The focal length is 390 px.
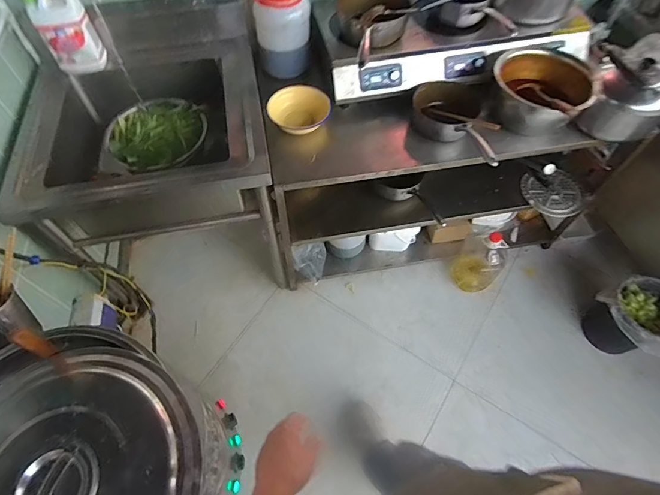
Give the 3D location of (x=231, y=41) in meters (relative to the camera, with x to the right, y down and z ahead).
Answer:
(-0.338, -0.708, 1.338)

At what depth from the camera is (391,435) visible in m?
1.292

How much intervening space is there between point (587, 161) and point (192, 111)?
1.371 metres

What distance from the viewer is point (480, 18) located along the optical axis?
1.288m

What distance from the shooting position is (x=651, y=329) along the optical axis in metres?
1.333

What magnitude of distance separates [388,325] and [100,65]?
4.609 feet

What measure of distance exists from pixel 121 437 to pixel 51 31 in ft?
3.709

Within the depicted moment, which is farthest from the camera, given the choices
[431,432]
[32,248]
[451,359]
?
[451,359]

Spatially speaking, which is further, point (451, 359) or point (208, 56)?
point (451, 359)

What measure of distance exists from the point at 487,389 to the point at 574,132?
2.970 feet

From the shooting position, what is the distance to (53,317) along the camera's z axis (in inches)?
45.72

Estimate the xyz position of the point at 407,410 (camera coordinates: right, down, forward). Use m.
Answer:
(0.289, 0.612, 1.494)

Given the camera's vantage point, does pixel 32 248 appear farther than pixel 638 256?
No

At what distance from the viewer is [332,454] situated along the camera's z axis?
4.766ft

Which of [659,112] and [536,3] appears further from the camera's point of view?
[536,3]

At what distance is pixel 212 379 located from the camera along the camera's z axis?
1450 mm

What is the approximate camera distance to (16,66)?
114.3cm

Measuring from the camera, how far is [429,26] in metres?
1.284

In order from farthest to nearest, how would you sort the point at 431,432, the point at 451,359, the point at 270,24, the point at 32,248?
1. the point at 451,359
2. the point at 431,432
3. the point at 270,24
4. the point at 32,248

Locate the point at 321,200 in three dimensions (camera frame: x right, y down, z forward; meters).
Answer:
(-0.035, -0.186, 1.556)

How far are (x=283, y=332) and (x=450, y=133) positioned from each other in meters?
0.974

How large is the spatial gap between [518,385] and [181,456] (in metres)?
1.274

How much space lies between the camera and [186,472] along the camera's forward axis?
0.641 meters
